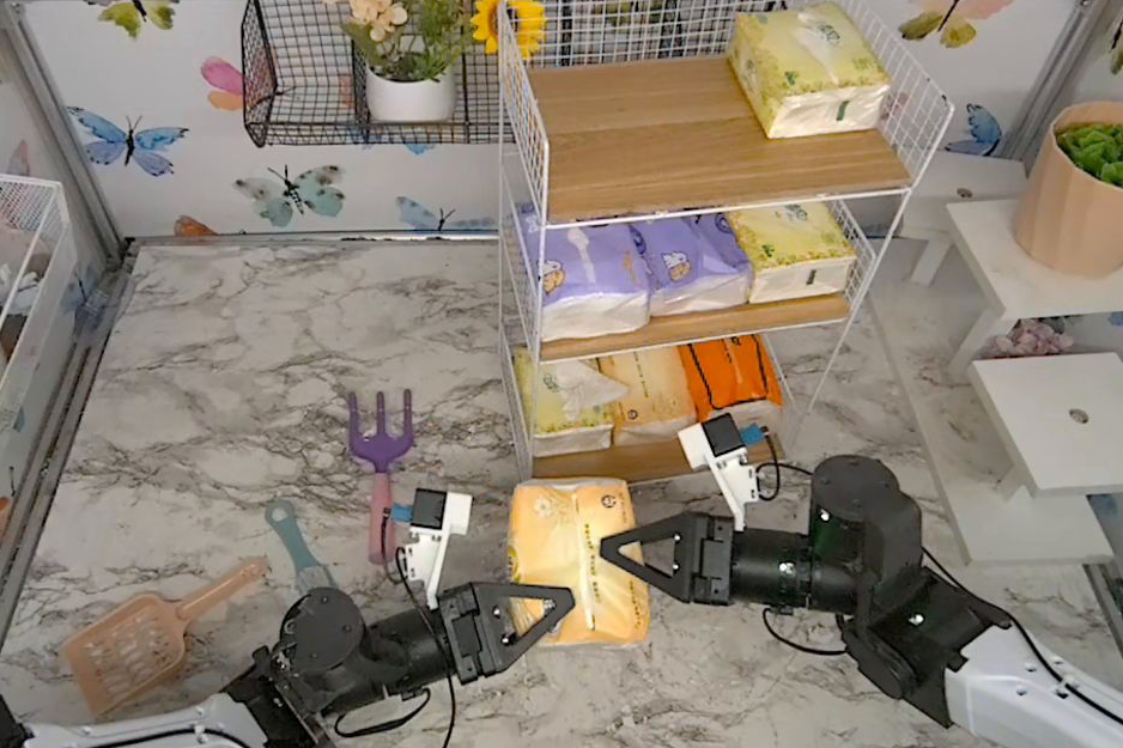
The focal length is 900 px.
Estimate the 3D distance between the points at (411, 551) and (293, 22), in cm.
59.1
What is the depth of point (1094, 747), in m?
0.500
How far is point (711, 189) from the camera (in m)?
0.695
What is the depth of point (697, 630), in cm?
90.0
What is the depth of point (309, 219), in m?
1.251
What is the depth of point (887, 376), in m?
1.091
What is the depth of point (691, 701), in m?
0.853
